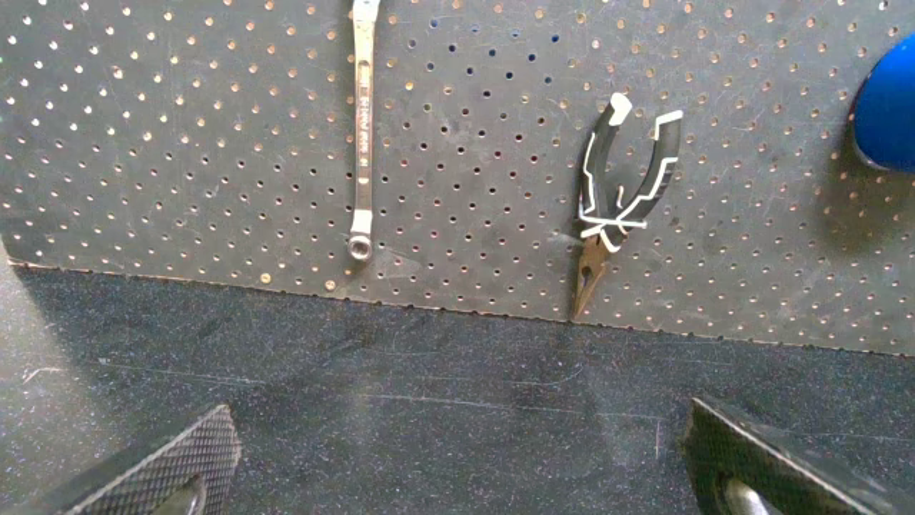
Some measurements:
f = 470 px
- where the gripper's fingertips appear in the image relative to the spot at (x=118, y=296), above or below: below
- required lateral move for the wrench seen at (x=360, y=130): left
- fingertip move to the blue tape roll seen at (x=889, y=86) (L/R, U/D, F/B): 10.3 in right; 1.6 in up; 10.0 in forward
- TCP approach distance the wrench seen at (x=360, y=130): 9.6 in
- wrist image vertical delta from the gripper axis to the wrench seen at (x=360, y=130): 0.5 in up
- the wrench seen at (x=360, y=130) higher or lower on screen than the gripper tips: higher
